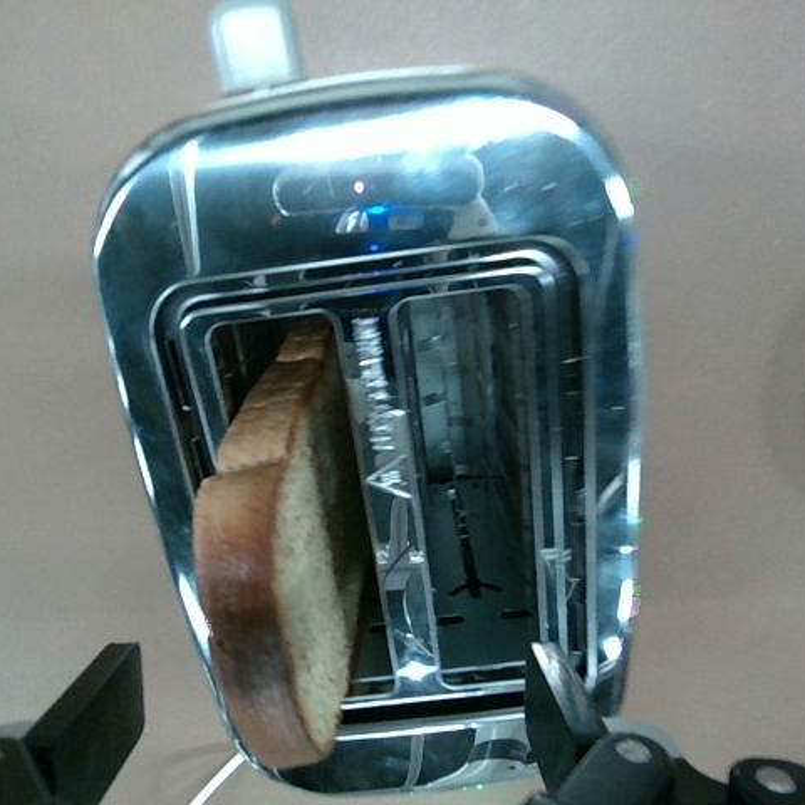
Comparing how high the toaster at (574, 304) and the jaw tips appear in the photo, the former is higher.
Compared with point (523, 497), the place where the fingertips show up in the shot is lower.
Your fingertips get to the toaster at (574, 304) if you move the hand 6.3 cm right, 8.9 cm up and 1.9 cm forward.
